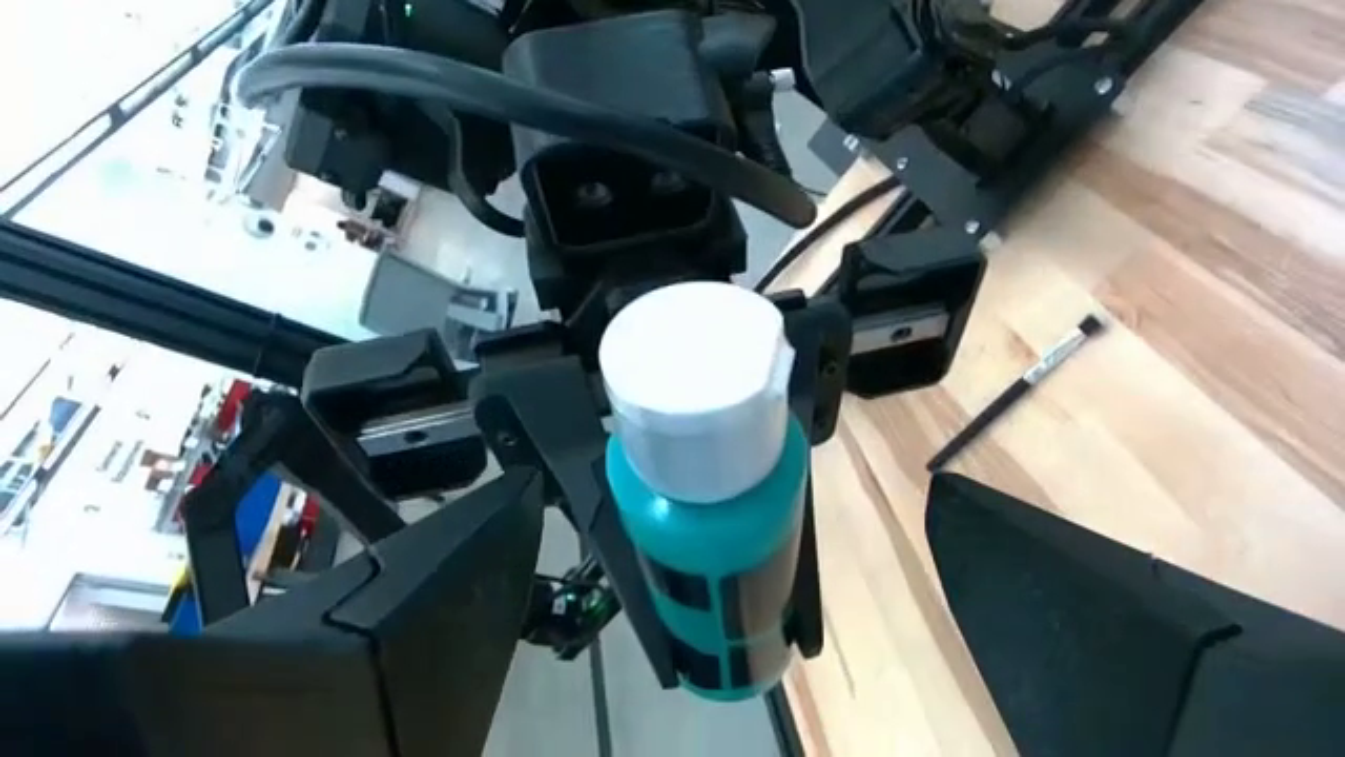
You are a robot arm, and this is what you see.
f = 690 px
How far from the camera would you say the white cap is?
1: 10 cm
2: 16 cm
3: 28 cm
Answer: 1: 10 cm
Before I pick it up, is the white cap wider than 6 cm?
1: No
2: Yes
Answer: 1: No
